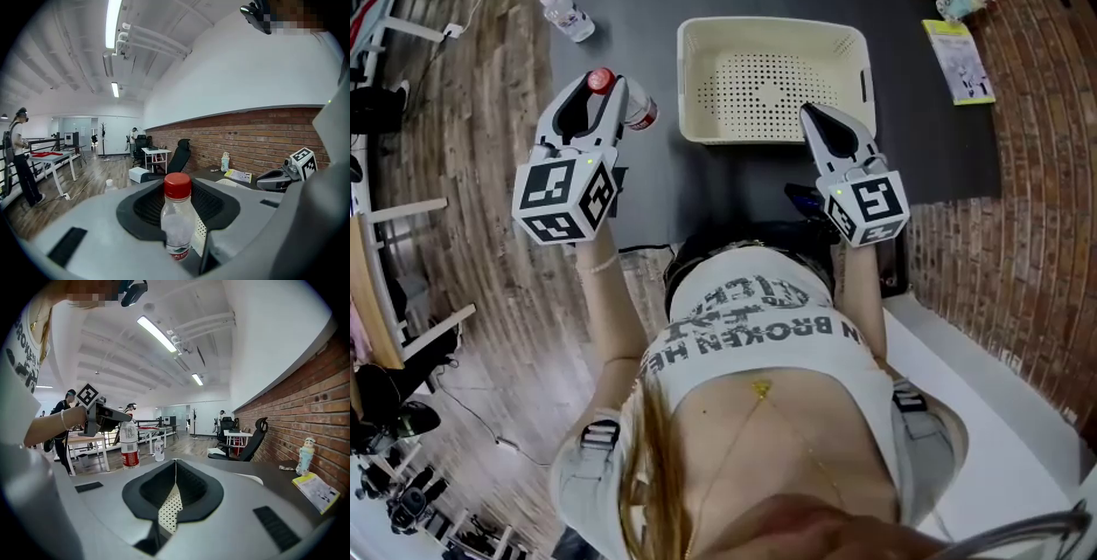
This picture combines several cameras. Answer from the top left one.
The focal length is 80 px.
### Need depth of the surface at (230, 110) from the camera. Tell me briefly.
Its depth is about 0.8 metres.

### Find the distance between the surface at (204, 212) and the surface at (236, 126). Tell me briefly.
Close to 1.0 metres.

### What's the camera depth reading for the surface at (178, 76)? Tell me briefly.
It's 1.5 metres away.

